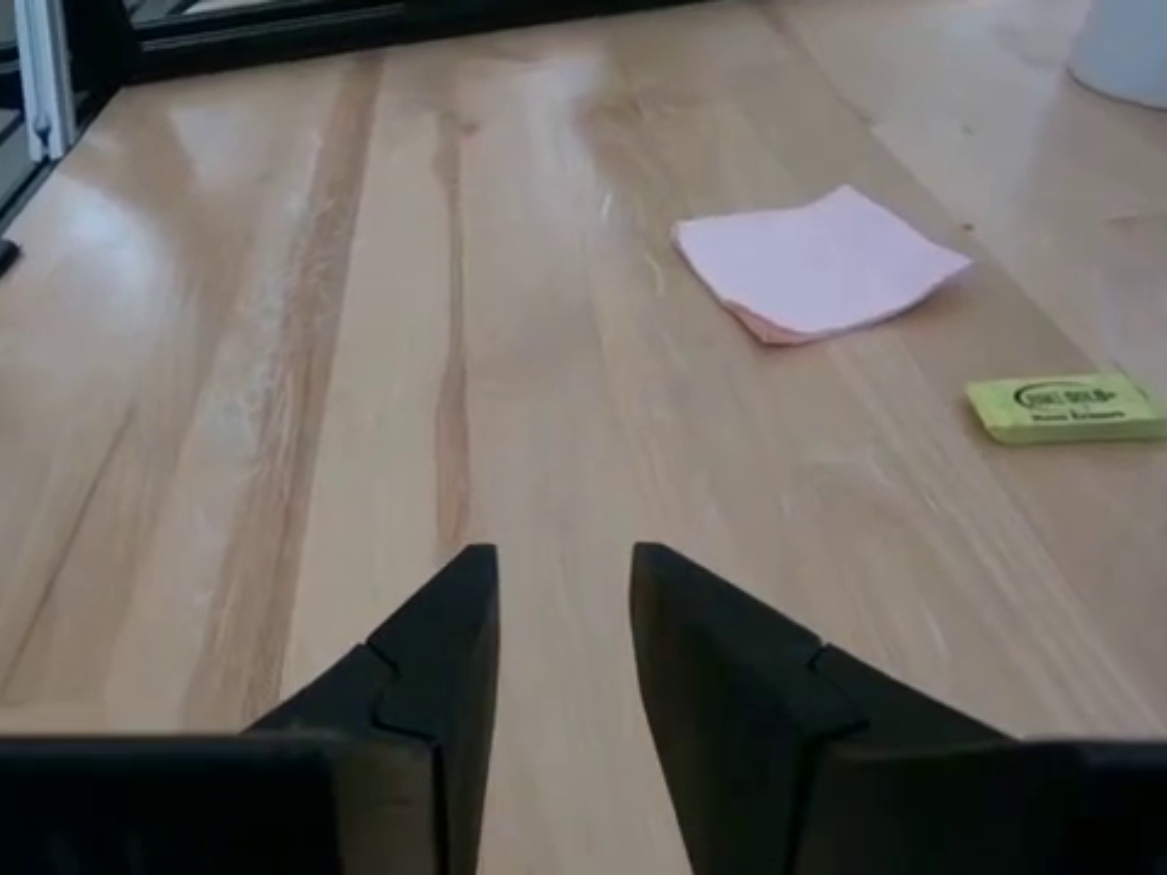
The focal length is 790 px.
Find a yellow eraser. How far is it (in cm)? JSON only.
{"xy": [1095, 404], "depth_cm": 21.2}
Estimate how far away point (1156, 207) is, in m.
0.283
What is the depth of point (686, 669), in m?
0.082
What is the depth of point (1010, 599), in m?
0.181
